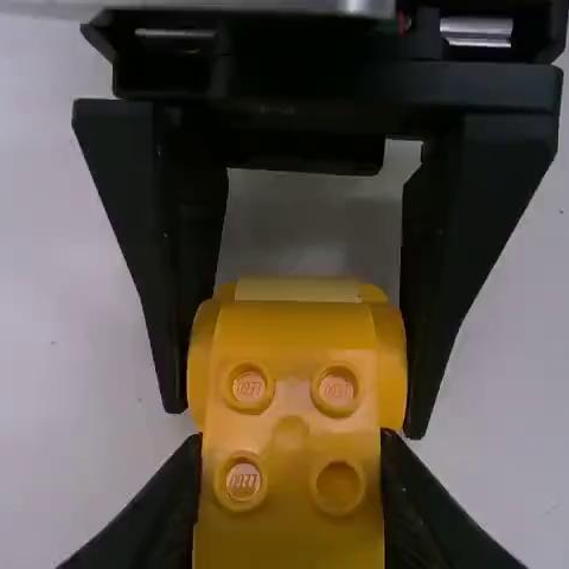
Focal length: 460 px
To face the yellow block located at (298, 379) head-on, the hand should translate 0.0in to the right and 0.8in up.
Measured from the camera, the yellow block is 3.4in away.
